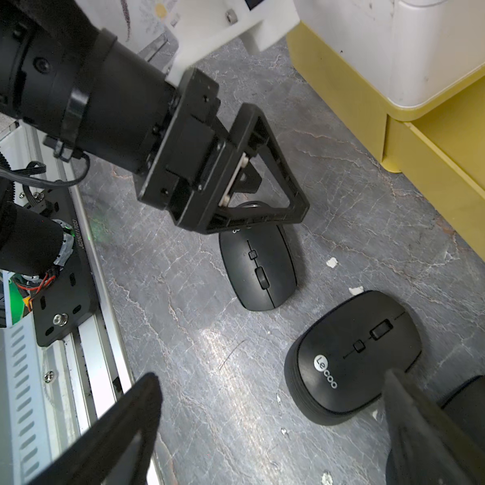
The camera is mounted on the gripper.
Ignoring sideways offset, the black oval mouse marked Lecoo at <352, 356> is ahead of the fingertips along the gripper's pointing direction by 6.3 centimetres.
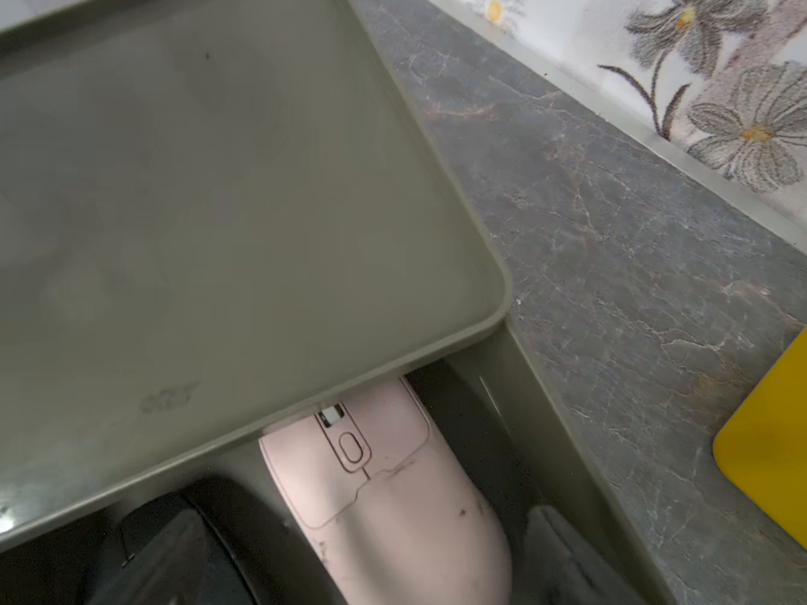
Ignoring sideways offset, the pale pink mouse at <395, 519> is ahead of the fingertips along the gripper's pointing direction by 2.5 centimetres.
